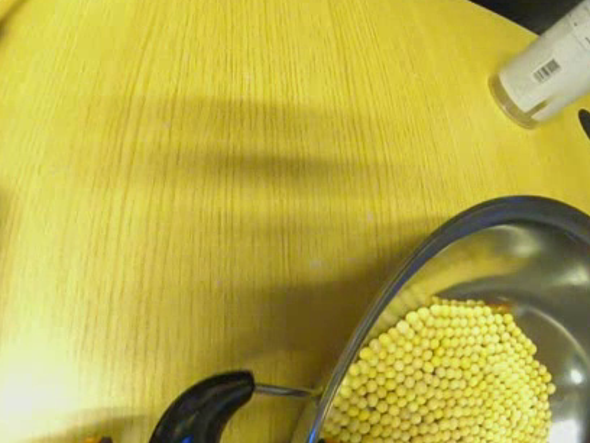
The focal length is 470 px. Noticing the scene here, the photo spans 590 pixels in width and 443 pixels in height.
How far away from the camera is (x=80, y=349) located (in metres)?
0.16

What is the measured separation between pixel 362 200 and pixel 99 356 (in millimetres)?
155

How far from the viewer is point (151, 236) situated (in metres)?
0.19

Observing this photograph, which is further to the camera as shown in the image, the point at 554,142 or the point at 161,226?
the point at 554,142

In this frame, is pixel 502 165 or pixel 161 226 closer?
pixel 161 226

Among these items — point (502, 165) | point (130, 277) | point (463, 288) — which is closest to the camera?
point (130, 277)

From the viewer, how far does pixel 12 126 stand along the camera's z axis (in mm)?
186

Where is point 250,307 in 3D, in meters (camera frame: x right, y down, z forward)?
(-0.019, 0.042, 0.196)

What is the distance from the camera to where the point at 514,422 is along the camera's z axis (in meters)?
0.21

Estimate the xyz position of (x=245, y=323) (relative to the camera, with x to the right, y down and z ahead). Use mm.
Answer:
(-21, 49, 193)

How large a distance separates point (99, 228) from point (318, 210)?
0.10m

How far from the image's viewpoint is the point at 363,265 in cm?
22.6

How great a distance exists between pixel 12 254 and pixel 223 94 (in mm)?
140

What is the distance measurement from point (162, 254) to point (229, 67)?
0.13 meters

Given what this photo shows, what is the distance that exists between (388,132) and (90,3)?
19.9 centimetres

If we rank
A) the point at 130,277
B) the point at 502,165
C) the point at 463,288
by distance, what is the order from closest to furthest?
the point at 130,277
the point at 463,288
the point at 502,165

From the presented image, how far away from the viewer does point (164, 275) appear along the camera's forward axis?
187mm

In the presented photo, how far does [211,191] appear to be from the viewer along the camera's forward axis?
0.695ft

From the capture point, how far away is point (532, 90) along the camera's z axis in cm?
29.1

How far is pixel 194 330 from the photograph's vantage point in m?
0.18

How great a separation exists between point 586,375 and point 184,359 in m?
0.23

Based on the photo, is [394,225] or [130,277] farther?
[394,225]

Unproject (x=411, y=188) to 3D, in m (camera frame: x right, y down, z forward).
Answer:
(0.067, -0.021, 0.258)
